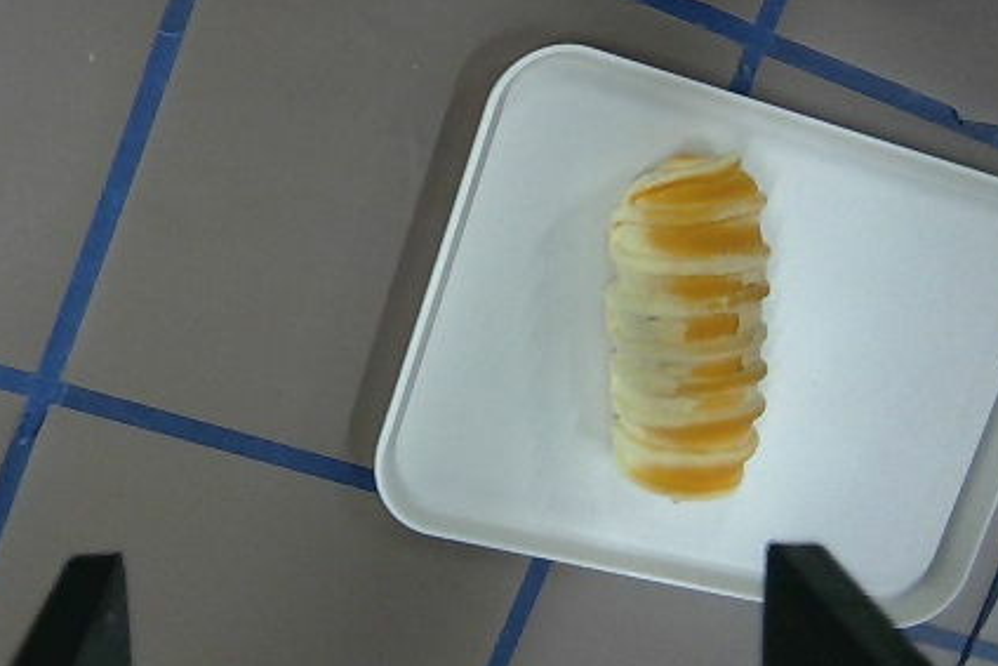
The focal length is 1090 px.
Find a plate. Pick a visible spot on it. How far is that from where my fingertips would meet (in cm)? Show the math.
Where the fingertips would meet: pixel (438, 575), depth ≈ 16.0 cm
Plate: pixel (926, 274), depth ≈ 50.6 cm
Forward = object depth − fingertip depth = 50.6 − 16.0 = 34.6 cm
Right of the fingertips ≈ 25.1 cm
Down from the fingertips ≈ -1.5 cm
Distance = √(forward² + right² + down²) = √(34.6² + 25.1² + (-1.5)²) = 42.8 cm
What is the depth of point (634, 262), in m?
0.45
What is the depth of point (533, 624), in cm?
50.5
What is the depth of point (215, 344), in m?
0.46
